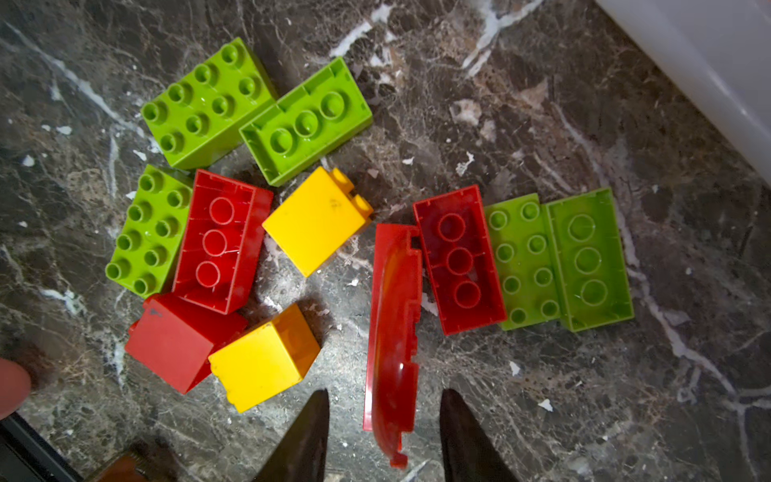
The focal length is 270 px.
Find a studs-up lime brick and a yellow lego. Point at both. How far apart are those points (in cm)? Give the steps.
Studs-up lime brick: pixel (196, 116), depth ~ 13.3 cm
Yellow lego: pixel (319, 216), depth ~ 12.5 cm
Offset across the image ~ 7.8 cm
Depth offset = 13.3 - 12.5 = 0.8 cm
Total distance = sqrt(offset across the image**2 + depth offset**2) = sqrt(7.8**2 + 0.8**2) = 7.8 cm
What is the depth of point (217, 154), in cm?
15.1
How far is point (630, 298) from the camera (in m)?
0.14
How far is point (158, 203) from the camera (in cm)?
14.2
